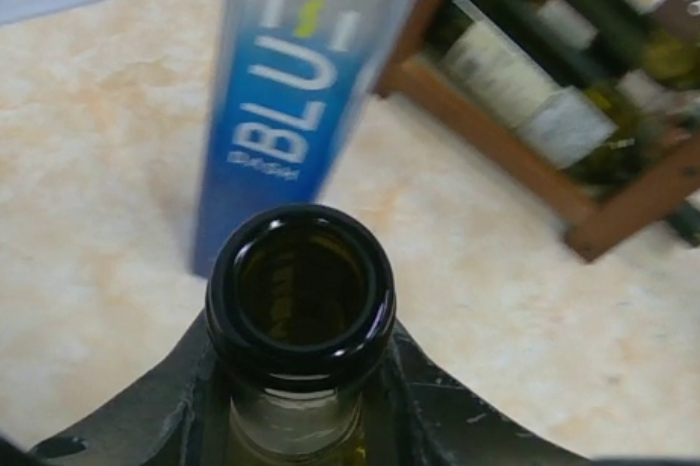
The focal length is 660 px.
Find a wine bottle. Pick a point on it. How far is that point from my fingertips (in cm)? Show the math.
Where the fingertips would meet: pixel (300, 322), depth: about 14.9 cm
Wine bottle: pixel (547, 91), depth: about 47.3 cm
Ahead = object depth - fingertip depth = 47.3 - 14.9 = 32.4 cm
Right of the fingertips: about 17.8 cm
Down from the fingertips: about -12.4 cm
Straight-line distance = sqrt(ahead^2 + right^2 + down^2) = sqrt(32.4^2 + 17.8^2 + (-12.4)^2) = 39.0 cm
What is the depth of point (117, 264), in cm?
42.5
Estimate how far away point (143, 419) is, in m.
0.083
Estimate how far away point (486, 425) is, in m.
0.080
